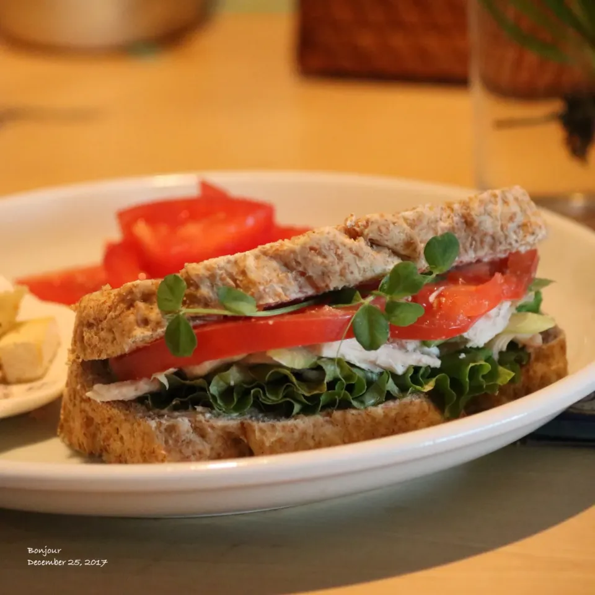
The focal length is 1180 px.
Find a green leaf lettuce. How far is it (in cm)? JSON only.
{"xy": [337, 386], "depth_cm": 28.4}
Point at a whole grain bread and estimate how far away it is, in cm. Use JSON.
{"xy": [259, 436], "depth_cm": 28.3}
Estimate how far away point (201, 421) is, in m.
0.284
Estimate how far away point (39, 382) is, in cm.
31.3
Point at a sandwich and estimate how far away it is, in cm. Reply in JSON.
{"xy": [318, 339], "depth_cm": 27.7}
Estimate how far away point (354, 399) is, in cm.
28.8
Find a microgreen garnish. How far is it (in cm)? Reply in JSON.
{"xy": [361, 318], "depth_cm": 27.4}
